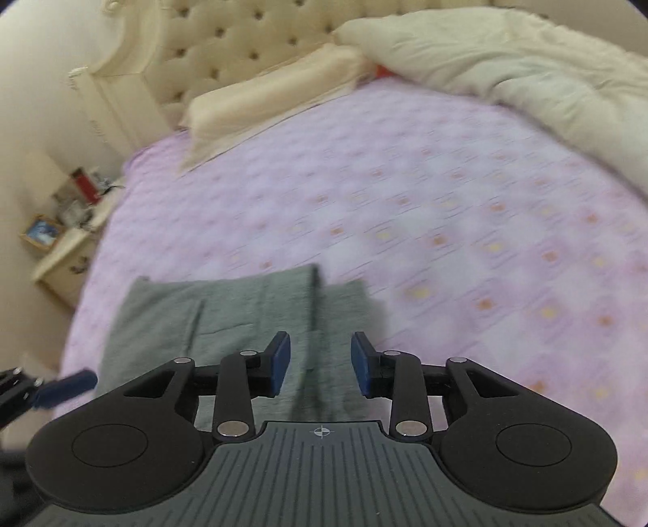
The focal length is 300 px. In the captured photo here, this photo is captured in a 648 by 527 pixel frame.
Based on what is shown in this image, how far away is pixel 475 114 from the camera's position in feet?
1.379

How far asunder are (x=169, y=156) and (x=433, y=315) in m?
1.022

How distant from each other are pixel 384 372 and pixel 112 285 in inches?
21.32

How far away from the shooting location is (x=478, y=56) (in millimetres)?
428

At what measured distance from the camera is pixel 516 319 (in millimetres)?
188

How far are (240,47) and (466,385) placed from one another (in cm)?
122.1

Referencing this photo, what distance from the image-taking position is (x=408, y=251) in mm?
274

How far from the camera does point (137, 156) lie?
3.272ft

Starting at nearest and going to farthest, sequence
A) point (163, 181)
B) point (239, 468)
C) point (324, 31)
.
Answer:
point (239, 468), point (163, 181), point (324, 31)

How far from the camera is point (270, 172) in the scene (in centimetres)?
48.8

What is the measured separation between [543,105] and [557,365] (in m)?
0.433

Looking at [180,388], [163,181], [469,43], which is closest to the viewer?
[180,388]

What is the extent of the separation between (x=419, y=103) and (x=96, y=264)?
0.803 metres

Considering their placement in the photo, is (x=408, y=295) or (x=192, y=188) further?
(x=192, y=188)

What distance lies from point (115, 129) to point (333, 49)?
3.000 ft

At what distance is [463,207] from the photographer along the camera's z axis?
0.288m

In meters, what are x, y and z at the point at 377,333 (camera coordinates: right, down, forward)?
(0.044, 0.050, 0.226)

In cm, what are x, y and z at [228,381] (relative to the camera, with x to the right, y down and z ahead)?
(-2.5, 3.1, 7.5)

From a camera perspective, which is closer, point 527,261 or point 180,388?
point 180,388

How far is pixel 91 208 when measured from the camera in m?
0.914

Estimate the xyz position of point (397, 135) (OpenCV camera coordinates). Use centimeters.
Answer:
(12.6, -21.9, 44.1)

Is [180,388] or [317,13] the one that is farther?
[317,13]

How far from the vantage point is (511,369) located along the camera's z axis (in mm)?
167
